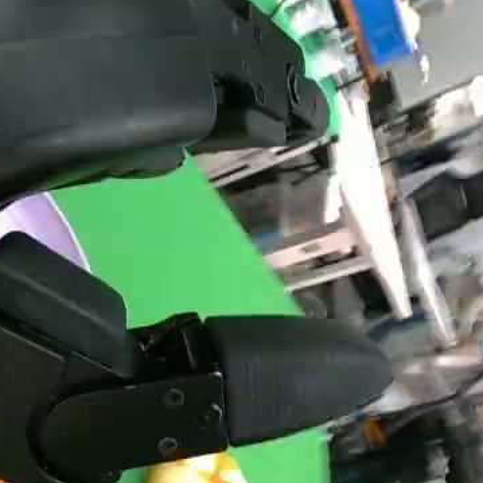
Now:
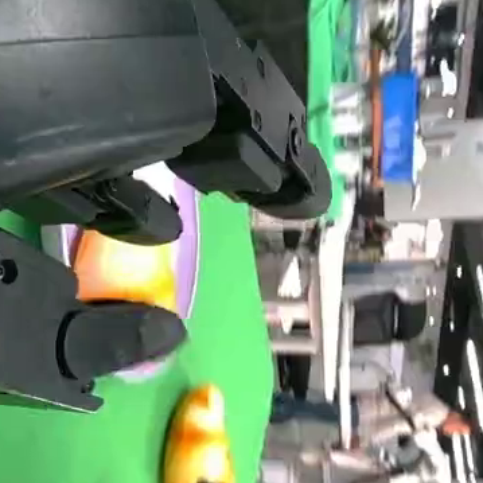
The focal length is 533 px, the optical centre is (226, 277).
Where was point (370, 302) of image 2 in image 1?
[429, 188]
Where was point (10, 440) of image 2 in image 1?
out of view
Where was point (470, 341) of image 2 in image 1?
out of view
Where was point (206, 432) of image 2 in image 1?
out of view
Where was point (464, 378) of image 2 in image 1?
out of view
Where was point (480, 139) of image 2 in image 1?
out of view
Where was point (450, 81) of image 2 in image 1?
out of view
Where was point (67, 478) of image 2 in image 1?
out of view
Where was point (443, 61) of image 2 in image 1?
out of view
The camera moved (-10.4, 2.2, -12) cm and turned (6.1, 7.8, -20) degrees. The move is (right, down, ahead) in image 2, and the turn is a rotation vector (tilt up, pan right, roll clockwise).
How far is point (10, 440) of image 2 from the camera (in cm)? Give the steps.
In image 1: out of view, so can't triangulate
Depth by eye ≈ 24.6 cm
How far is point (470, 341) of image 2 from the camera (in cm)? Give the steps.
In image 1: out of view, so can't triangulate
Depth by eye ≈ 579.9 cm
